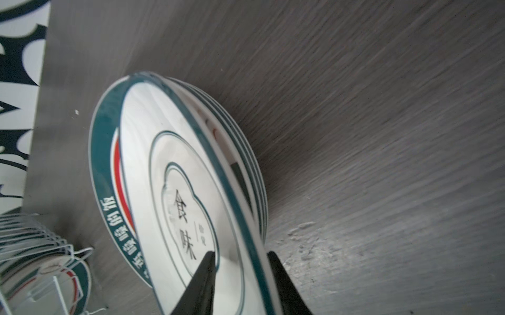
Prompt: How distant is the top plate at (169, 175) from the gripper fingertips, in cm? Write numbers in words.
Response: Ten centimetres

